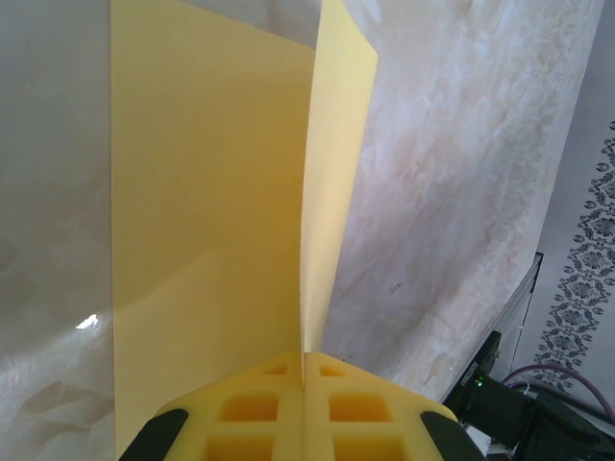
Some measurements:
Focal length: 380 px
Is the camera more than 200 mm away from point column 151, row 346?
no
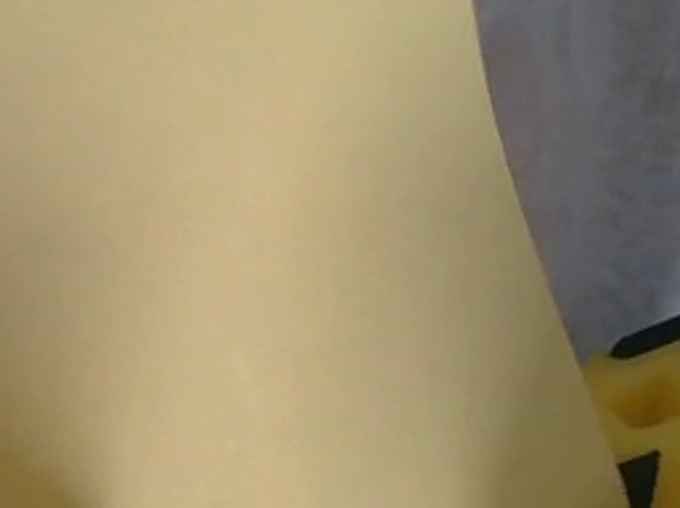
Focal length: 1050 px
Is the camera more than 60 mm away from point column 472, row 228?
yes
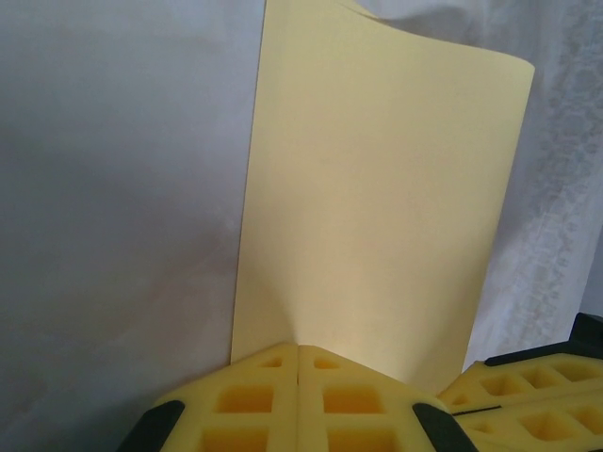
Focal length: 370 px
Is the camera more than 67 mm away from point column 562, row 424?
yes
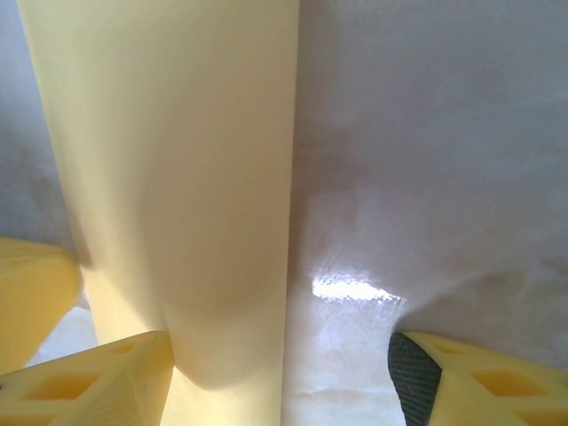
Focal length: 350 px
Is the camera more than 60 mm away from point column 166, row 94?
yes
